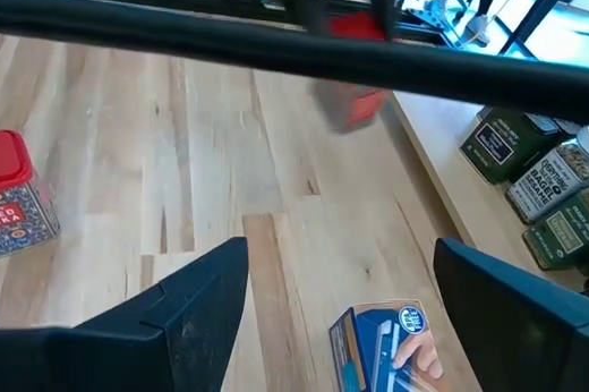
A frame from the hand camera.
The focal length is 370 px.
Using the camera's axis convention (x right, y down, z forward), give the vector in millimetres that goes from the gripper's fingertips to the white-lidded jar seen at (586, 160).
(232, -45, 208)
